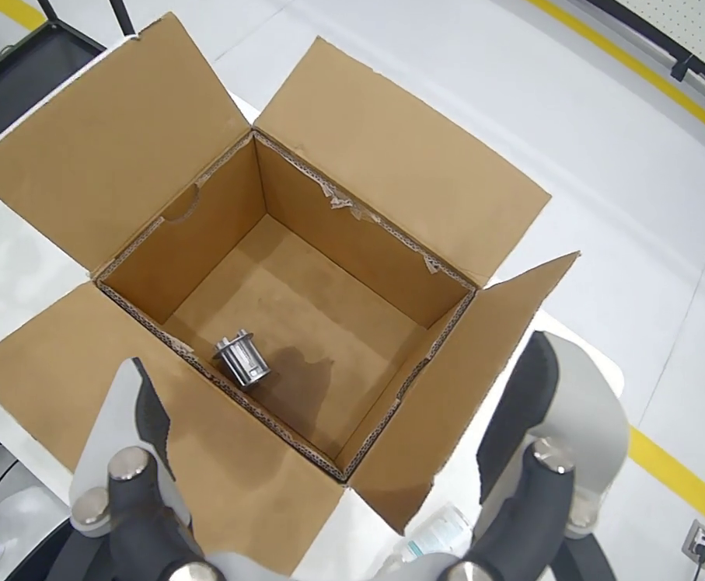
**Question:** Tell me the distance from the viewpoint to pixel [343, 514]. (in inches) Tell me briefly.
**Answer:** Along the camera's viewing axis, pixel [343, 514] is 17.2 inches out.

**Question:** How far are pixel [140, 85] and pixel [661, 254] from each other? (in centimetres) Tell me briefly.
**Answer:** The straight-line distance between pixel [140, 85] and pixel [661, 254] is 177.4 centimetres.

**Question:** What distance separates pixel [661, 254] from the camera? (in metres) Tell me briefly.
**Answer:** The distance from the camera to pixel [661, 254] is 1.431 metres.

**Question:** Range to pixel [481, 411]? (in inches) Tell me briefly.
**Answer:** The camera sees pixel [481, 411] at a depth of 19.5 inches.

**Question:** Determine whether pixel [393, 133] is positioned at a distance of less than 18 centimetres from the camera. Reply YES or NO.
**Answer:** NO

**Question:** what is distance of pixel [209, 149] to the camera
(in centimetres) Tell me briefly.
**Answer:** The estimated depth of pixel [209, 149] from the camera is 39.9 centimetres.

